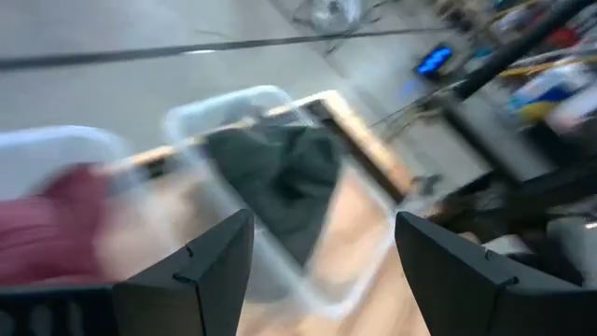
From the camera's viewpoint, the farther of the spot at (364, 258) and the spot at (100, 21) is the spot at (100, 21).
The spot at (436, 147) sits 9 ft from the camera.
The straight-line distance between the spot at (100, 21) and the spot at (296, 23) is 6 ft.
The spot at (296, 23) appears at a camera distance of 10 ft.
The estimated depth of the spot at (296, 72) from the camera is 8 ft.
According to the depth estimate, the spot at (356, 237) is 2 ft from the camera.
